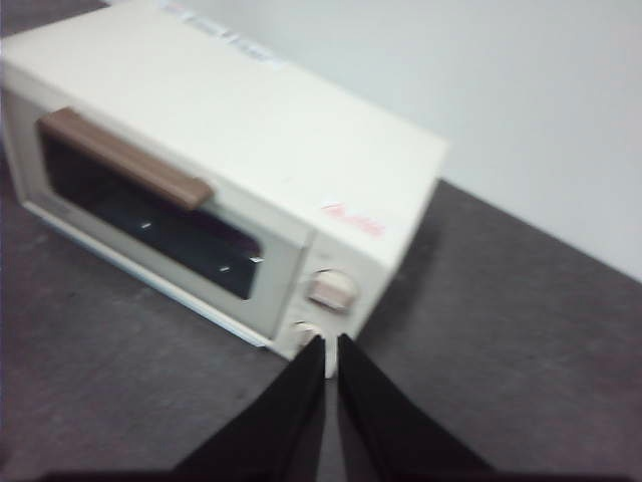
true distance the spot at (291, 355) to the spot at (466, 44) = 503 mm
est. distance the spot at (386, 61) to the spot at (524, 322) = 436 mm
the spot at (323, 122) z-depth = 414 mm
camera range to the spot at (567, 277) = 708 mm
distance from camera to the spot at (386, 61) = 705 mm
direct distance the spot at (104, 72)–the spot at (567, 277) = 677 mm
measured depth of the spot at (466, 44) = 649 mm
